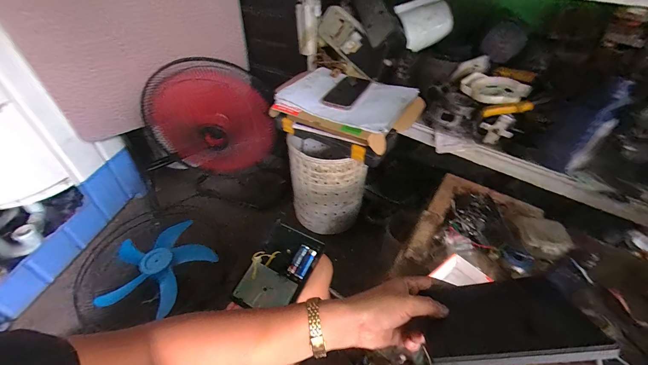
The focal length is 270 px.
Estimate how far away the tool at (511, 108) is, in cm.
67.8
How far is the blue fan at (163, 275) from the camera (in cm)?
87.0
